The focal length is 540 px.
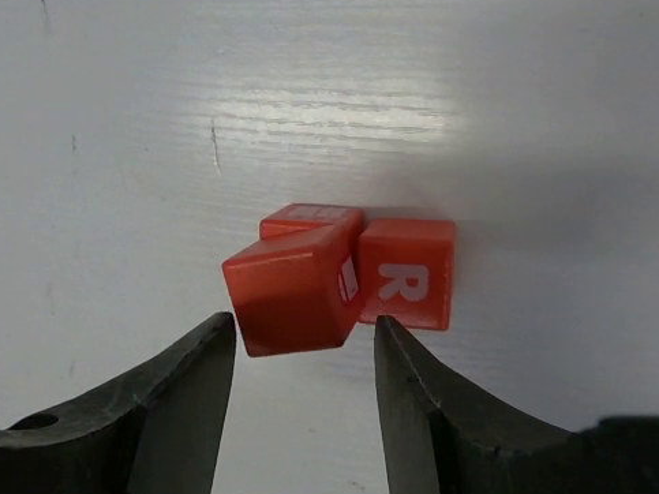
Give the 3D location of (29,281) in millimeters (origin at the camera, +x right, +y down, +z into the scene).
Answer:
(-137, 16, 242)

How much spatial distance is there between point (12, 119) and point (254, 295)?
6.00 inches

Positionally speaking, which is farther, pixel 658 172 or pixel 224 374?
pixel 658 172

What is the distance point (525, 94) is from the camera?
0.171 meters

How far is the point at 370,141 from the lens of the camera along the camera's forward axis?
0.614 feet

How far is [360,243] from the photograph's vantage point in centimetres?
16.6

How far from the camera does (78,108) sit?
21.3 centimetres

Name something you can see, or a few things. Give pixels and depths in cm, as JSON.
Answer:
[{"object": "wood block tower", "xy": [403, 276], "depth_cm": 16.5}]

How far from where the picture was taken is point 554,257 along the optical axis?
181 millimetres

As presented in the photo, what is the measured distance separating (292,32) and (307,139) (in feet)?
0.120

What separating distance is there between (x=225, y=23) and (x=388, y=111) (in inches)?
2.59

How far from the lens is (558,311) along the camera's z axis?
0.185 metres

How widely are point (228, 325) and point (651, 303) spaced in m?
0.138

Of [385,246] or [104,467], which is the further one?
[385,246]

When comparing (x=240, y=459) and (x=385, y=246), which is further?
(x=240, y=459)

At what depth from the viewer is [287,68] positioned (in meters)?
0.188

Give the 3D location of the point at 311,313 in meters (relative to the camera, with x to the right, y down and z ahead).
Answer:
(-0.005, 0.018, 0.143)

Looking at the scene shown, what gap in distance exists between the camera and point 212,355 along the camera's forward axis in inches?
4.81
